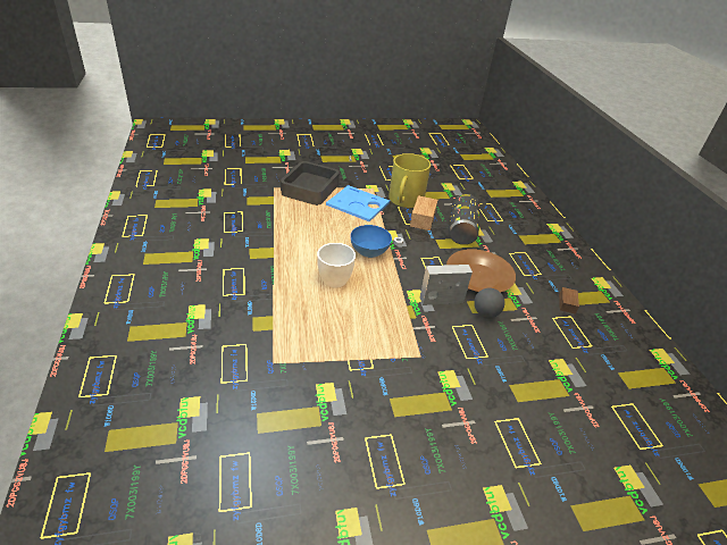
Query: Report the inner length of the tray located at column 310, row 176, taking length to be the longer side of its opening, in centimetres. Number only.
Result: 11.3
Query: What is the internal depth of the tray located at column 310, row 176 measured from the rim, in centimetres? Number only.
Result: 2.8
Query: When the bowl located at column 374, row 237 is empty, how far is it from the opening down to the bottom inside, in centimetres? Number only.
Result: 3.2
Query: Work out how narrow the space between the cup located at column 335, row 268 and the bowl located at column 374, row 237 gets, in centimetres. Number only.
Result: 4.3
